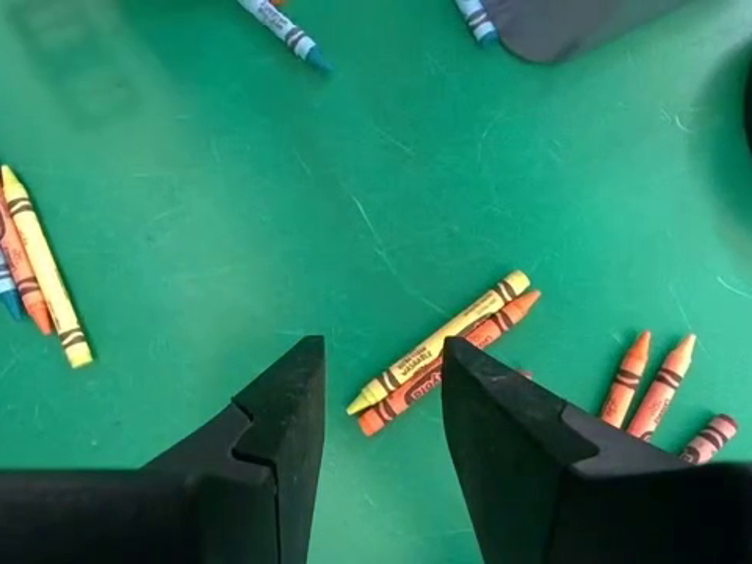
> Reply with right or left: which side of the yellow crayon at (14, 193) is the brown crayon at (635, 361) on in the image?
Right
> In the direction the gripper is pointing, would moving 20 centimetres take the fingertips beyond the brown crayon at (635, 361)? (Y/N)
Y
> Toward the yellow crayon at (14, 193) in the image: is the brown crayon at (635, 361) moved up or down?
Up
